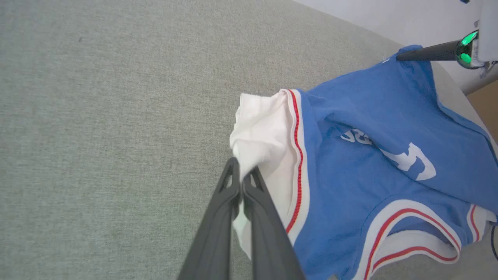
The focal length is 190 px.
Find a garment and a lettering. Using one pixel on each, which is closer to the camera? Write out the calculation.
Garment: pixel (369, 128), depth ≈ 20.1 cm
Lettering: pixel (412, 159), depth ≈ 22.3 cm
Depths: 20.1 < 22.3
Closer to the camera: garment
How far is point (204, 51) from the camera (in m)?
0.200
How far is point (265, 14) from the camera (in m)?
0.278
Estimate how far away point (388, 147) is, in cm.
21.4
